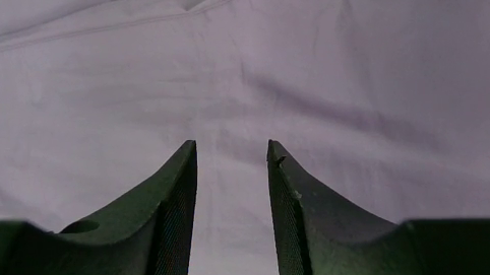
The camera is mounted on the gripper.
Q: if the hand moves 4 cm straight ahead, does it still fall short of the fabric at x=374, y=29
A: Yes
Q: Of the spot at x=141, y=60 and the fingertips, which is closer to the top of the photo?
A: The spot at x=141, y=60
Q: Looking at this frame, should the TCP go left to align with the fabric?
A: No
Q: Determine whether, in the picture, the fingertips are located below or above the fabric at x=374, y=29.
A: Below
